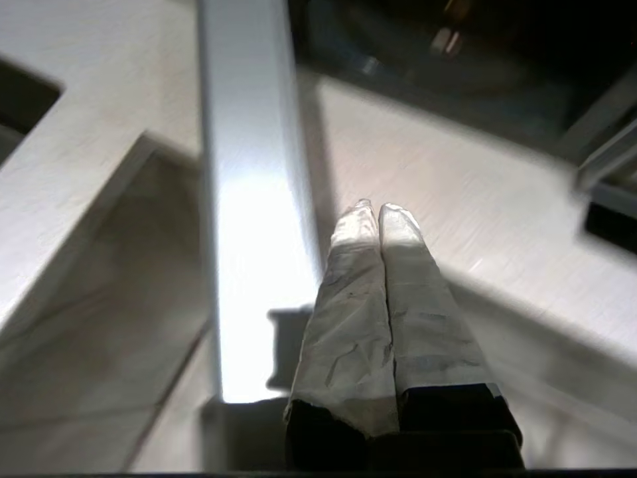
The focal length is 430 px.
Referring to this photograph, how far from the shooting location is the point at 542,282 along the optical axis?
1.443 feet

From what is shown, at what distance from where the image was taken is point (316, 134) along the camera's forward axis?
473 mm

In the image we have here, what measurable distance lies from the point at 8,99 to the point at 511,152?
0.571 meters

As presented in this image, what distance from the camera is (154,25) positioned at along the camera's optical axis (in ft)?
1.675

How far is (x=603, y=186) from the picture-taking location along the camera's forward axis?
41.9cm

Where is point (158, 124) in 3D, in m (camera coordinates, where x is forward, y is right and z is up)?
(0.473, -0.171, 0.123)

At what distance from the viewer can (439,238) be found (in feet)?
1.468

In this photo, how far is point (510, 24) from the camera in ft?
1.527

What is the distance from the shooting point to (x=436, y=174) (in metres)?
0.470

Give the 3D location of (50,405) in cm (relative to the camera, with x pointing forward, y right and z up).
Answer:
(40.8, -24.8, -15.5)

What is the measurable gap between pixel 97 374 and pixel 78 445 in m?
0.063

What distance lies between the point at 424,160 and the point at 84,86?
380mm

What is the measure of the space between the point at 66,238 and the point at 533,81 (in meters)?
0.496

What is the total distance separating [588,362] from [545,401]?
2.45 inches

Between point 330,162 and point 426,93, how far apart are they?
123 mm

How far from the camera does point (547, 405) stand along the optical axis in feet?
1.399

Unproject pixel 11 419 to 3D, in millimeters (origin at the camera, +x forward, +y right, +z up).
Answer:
(401, -279, -164)

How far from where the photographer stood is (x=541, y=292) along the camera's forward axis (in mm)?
436
